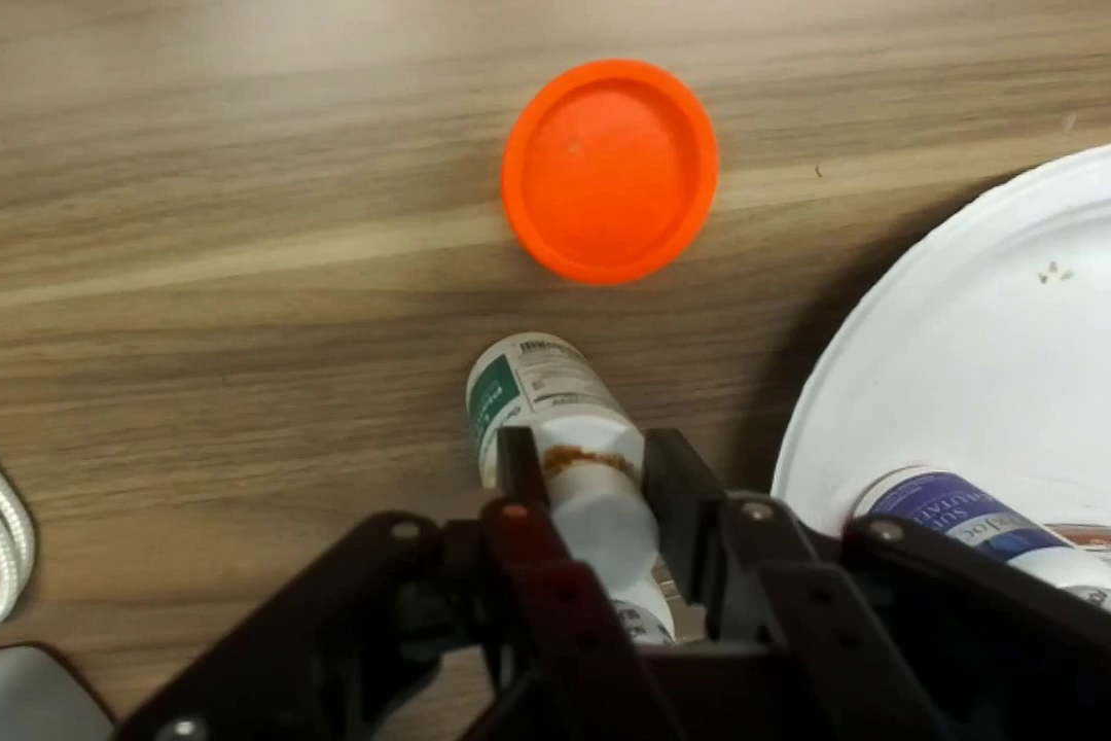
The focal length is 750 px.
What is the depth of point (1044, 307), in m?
0.244
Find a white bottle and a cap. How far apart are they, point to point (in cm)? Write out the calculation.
White bottle: at (537, 389), depth ≈ 19.4 cm
Cap: at (610, 157), depth ≈ 17.8 cm
Difference across the image ≈ 5.7 cm
Depth difference = 19.4 − 17.8 = 1.6 cm
Straight-line distance = √(difference across the image² + depth difference²) = √(5.7² + 1.6²) = 5.9 cm
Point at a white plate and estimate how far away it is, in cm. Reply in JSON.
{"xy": [958, 384], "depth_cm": 25.1}
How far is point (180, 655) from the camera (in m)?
0.273
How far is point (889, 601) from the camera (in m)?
0.115
